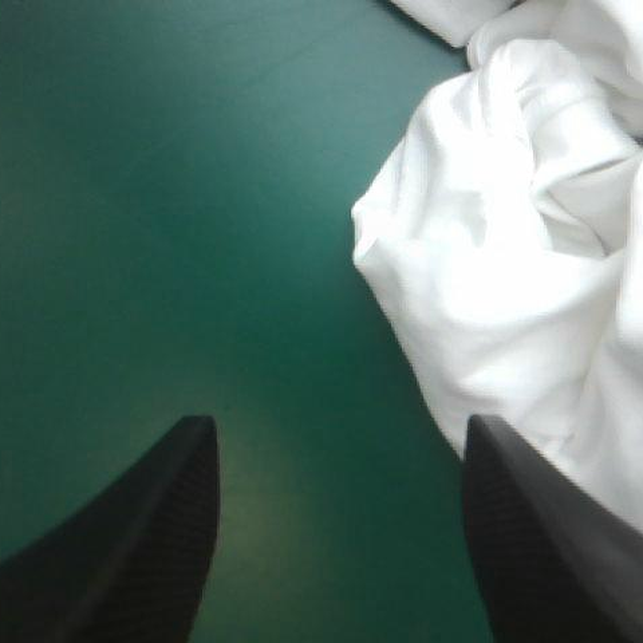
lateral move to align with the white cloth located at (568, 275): 6.4 centimeters to the right
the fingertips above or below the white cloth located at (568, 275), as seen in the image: below
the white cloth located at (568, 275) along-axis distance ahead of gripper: 7.6 centimeters
